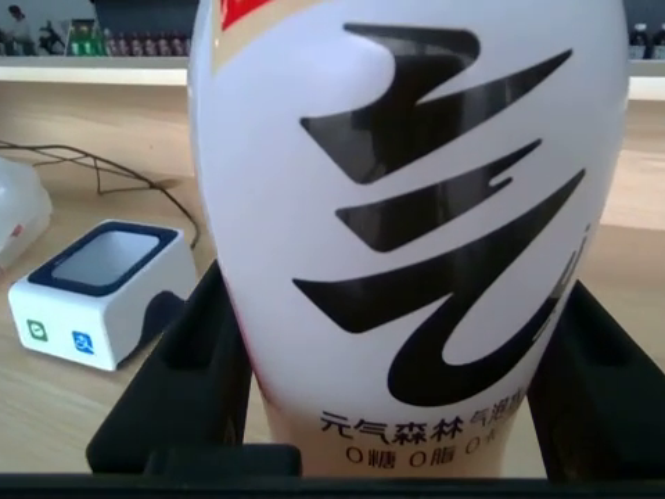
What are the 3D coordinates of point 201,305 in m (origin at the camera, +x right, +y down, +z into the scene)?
(-0.027, 0.012, 0.097)

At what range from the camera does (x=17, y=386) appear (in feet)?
1.178

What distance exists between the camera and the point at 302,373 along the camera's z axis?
3.01 inches

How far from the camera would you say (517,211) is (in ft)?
0.197

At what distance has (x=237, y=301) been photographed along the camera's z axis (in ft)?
0.260

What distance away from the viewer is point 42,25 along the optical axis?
10.861 ft

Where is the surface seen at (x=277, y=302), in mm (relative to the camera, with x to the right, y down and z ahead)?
(-8, 8, 71)

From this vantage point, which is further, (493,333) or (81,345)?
(81,345)

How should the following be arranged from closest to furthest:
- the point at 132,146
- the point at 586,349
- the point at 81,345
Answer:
the point at 586,349
the point at 81,345
the point at 132,146

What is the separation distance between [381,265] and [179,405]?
0.041 metres

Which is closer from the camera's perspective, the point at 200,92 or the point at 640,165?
the point at 200,92

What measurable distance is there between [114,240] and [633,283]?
1.555 ft

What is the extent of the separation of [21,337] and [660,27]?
1.932m

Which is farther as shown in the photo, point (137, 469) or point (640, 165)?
point (640, 165)

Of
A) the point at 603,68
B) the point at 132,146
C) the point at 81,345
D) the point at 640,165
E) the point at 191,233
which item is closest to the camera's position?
the point at 603,68

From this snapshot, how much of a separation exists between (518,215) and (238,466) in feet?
0.165

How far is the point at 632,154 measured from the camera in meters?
0.471

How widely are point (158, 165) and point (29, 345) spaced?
44.7cm

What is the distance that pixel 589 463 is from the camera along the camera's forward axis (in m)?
0.073

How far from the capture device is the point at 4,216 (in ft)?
1.583

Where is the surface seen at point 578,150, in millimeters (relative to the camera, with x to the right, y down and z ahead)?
(32, -13, 59)

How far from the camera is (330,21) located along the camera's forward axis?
2.03 inches
